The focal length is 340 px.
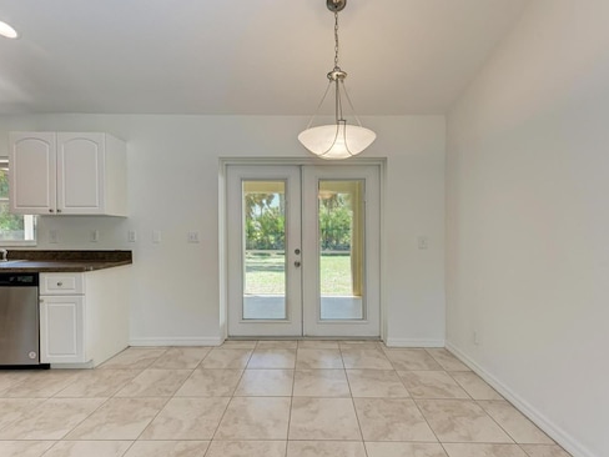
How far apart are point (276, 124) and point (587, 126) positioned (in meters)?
2.57

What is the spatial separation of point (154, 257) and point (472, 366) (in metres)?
3.20

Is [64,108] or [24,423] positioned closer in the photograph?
[24,423]

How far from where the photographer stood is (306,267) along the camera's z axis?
149 inches

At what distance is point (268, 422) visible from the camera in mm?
2151

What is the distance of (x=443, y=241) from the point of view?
351cm

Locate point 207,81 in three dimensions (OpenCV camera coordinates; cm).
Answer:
(-85, -130, 305)

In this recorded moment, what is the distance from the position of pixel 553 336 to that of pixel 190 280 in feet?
10.2

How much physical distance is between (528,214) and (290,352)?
238 cm

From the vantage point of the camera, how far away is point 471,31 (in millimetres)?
2454

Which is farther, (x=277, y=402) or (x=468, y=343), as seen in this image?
(x=468, y=343)

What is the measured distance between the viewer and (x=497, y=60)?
2.55 metres

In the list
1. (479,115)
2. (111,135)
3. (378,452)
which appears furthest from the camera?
(111,135)

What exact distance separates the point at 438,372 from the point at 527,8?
2784 mm

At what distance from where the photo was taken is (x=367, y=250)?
3736 mm

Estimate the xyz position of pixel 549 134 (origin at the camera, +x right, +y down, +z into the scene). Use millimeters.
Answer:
(1464, -562, 1994)

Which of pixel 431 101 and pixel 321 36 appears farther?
pixel 431 101

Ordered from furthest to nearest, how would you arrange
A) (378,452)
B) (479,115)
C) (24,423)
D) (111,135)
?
(111,135) → (479,115) → (24,423) → (378,452)

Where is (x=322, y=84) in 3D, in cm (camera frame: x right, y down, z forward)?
(17, -128, 304)

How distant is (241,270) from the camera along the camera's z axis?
381 cm

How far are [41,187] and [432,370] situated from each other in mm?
3852

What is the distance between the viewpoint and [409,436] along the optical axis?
6.52 ft

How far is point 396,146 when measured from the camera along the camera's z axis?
3.50 meters
